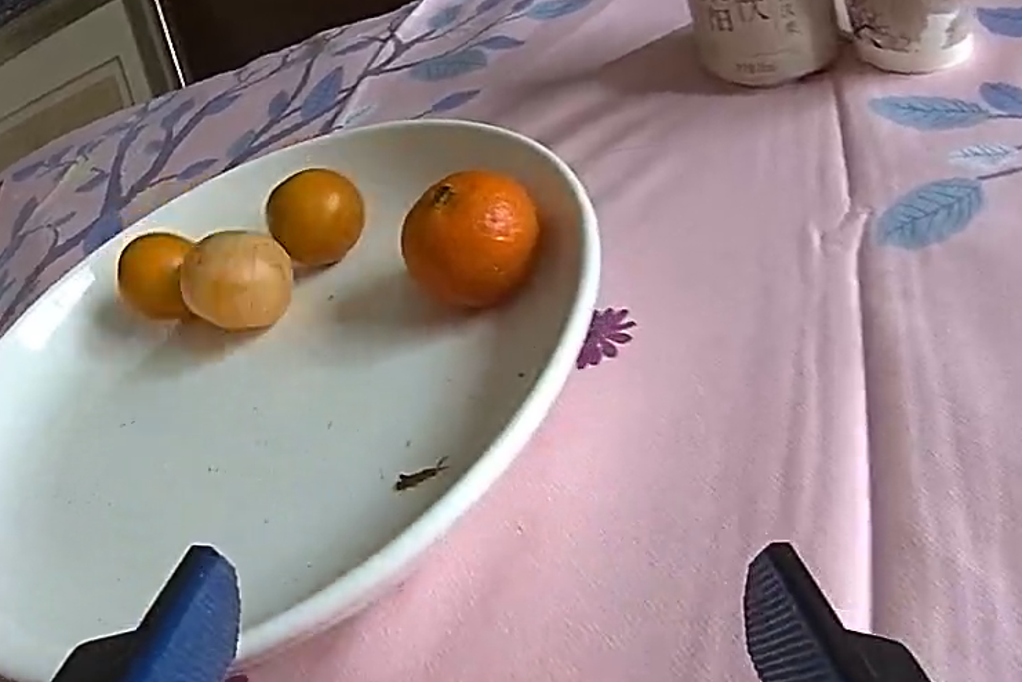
<question>If you cropped inward from the right edge of this photo, which would be cut off first, the tangerine at pixel 473,238 or the pale yellow-tan round fruit at pixel 239,282?
a: the tangerine
b: the pale yellow-tan round fruit</question>
<answer>a</answer>
<question>If the tangerine at pixel 473,238 should be pushed away from the pale yellow-tan round fruit at pixel 239,282, do the fingers go on its right or left side in the camera image?
a: left
b: right</question>
<answer>a</answer>
<question>If the white plate at pixel 36,503 were knocked straight sideways toward the closer of the photo's left and right edges, which edge would it head for, right or left?
a: right
b: left</question>
<answer>b</answer>
